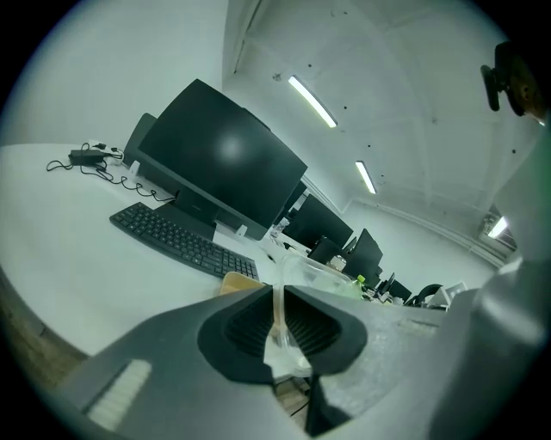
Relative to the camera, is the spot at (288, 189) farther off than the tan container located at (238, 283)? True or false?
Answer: true
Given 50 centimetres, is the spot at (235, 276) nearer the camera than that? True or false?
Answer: true
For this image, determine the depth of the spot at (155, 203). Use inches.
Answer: Looks like 13.4 inches.
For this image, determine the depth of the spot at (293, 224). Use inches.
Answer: I'd say 38.5 inches.
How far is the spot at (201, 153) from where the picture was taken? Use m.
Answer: Approximately 0.336 metres.
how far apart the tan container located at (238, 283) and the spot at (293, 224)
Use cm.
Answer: It's about 73.3 centimetres.
